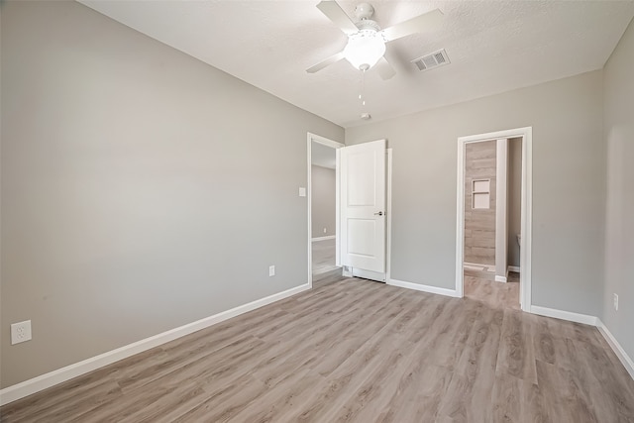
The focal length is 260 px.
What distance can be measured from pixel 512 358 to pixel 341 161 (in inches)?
128

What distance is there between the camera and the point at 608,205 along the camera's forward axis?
91.9 inches

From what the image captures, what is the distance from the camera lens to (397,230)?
3.88 m

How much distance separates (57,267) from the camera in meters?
1.70

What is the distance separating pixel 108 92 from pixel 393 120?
3372 millimetres

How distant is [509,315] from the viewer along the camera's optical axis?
2.82 metres

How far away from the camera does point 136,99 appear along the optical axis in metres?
2.05

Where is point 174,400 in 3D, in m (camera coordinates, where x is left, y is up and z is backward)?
(0.86, -1.14, -1.57)

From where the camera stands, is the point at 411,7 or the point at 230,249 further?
the point at 230,249

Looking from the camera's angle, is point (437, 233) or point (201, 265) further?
point (437, 233)

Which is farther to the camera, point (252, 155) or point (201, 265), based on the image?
point (252, 155)

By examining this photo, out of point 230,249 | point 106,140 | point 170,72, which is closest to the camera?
point 106,140

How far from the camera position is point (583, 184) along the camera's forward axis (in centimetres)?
260

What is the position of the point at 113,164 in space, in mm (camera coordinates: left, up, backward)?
(1514, 346, -1933)

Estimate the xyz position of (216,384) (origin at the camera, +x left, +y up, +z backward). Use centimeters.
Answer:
(66, -114, -171)

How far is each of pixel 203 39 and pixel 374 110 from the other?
90.1 inches

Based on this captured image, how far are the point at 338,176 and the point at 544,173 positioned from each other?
8.65 ft

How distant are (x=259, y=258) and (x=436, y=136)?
2826 millimetres

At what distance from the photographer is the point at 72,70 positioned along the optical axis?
1750mm

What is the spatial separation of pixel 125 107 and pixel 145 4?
0.72 metres

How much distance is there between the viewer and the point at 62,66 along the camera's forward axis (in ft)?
5.61

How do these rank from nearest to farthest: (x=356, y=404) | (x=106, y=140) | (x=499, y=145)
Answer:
(x=356, y=404) < (x=106, y=140) < (x=499, y=145)

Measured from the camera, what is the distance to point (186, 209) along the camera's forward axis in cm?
237
